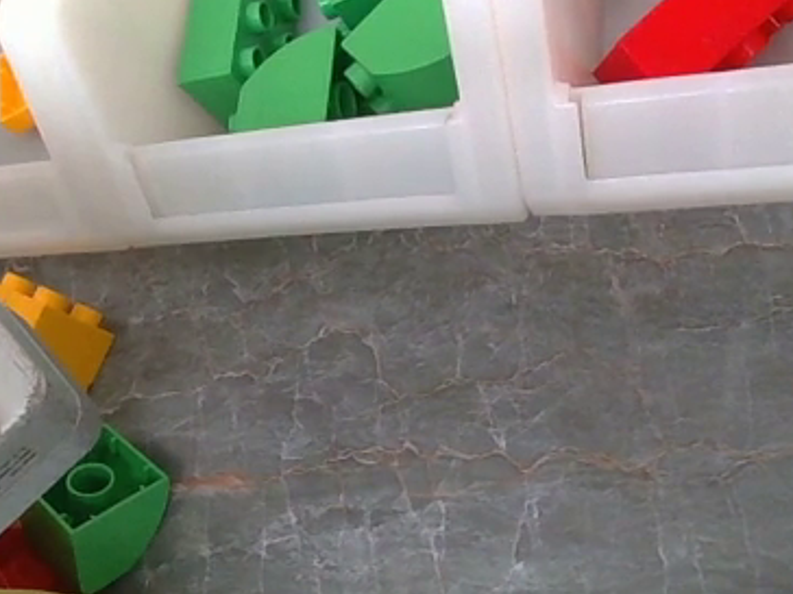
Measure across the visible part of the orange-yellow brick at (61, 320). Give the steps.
True size ≈ 3.8 cm
Edges: (16, 275), (104, 363)
Apparent size = √((104 − 16)² + (363 − 275)²) = 124 px
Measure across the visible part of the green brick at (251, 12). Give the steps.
True size ≈ 3.3 cm
Edges: (191, 3), (297, 20)
Apparent size = √((297 − 191)² + (20 − 3)²) = 107 px
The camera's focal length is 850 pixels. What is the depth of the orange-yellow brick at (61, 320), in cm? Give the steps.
Distance = focal length × true size ÷ apparent size = 850 × 3.8 ÷ 124 = 26.0 cm
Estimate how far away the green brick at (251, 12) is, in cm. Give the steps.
Distance = focal length × true size ÷ apparent size = 850 × 3.3 ÷ 107 = 26.2 cm
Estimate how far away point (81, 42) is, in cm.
21.8
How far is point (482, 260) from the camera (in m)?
0.23
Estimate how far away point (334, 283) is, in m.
0.25
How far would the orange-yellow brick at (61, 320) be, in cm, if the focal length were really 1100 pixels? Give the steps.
Distance = focal length × true size ÷ apparent size = 1100 × 3.8 ÷ 124 = 33.7 cm
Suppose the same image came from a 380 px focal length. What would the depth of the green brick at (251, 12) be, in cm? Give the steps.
Distance = focal length × true size ÷ apparent size = 380 × 3.3 ÷ 107 = 11.7 cm
